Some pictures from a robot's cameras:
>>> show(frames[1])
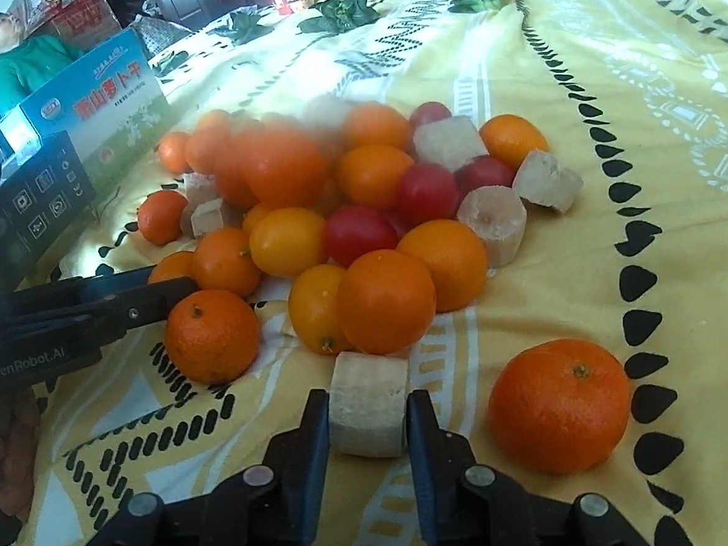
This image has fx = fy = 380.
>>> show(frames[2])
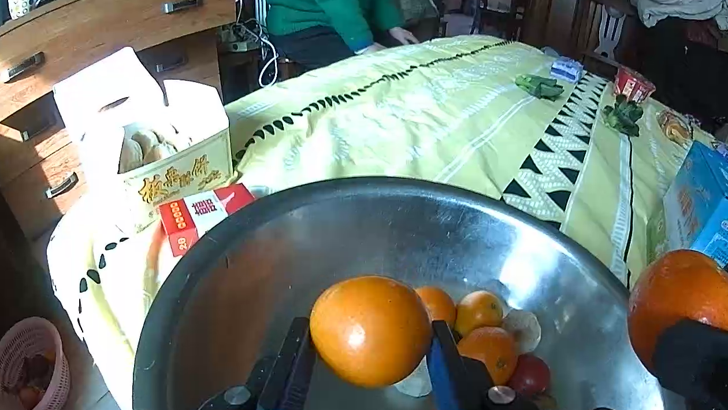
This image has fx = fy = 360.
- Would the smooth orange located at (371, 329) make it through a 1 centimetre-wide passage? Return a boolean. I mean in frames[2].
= False
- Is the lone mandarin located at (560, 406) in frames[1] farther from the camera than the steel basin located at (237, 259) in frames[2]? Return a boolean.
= False
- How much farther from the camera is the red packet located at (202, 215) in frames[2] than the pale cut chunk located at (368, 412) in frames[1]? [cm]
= 16
